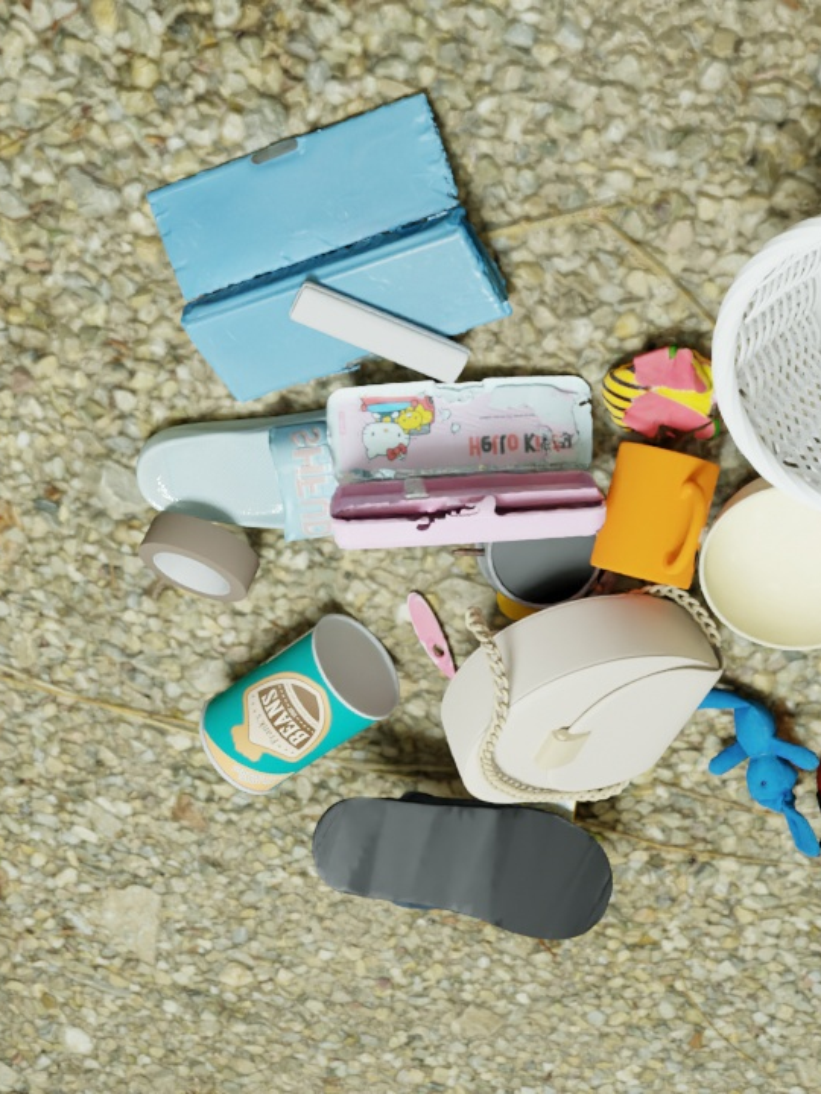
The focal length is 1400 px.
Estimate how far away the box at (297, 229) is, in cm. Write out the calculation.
Edges: (182, 325), (472, 226)
Actual size ≈ 22.1 cm
Apparent size = √((472 − 182)² + (325 − 226)²) = 306 px
Distance from the camera = focal length × actual size ÷ apparent size = 1400 × 22.1 ÷ 306 = 101.1 cm
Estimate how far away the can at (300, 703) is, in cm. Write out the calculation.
Edges: (215, 768), (382, 645)
Actual size ≈ 17.9 cm
Apparent size = √((382 − 215)² + (768 − 645)²) = 207 px
Distance from the camera = focal length × actual size ÷ apparent size = 1400 × 17.9 ÷ 207 = 121.1 cm
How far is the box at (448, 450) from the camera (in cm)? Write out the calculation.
Edges: (328, 508), (602, 492)
Actual size ≈ 20.3 cm
Apparent size = √((602 − 328)² + (508 − 492)²) = 274 px
Distance from the camera = focal length × actual size ÷ apparent size = 1400 × 20.3 ÷ 274 = 103.7 cm
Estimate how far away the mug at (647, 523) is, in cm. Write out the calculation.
Edges: (672, 450), (639, 580)
Actual size ≈ 10.0 cm
Apparent size = √((672 − 639)² + (580 − 450)²) = 134 px
Distance from the camera = focal length × actual size ÷ apparent size = 1400 × 10.0 ÷ 134 = 104.5 cm
